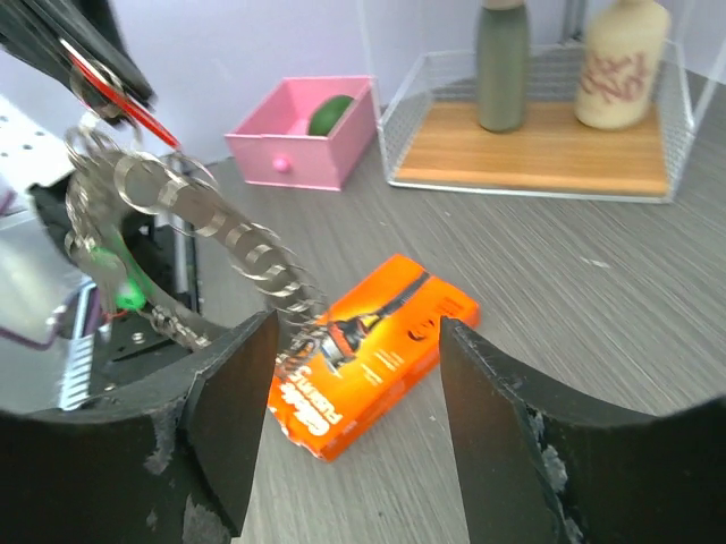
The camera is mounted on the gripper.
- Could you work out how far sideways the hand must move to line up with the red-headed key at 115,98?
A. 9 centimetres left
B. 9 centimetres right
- A. 9 centimetres left
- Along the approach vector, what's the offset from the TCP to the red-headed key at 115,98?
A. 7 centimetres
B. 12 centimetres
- A. 7 centimetres
